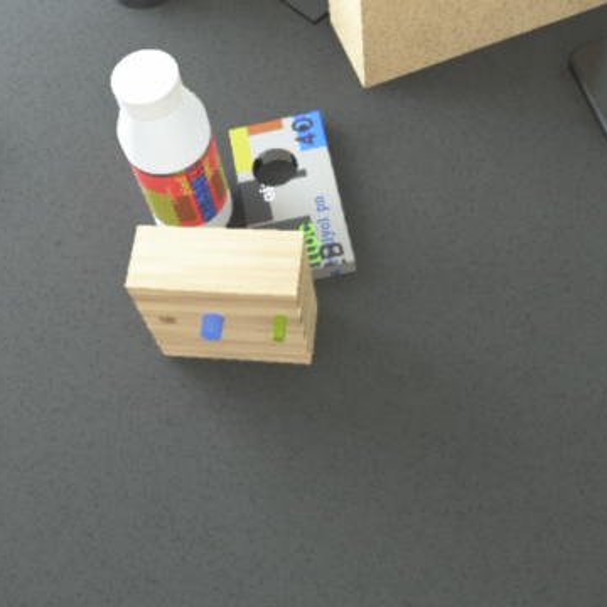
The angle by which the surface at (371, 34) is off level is 90°.
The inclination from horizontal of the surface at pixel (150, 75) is 0°.
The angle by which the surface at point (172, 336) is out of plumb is 0°.
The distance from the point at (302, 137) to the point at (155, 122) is 11cm.
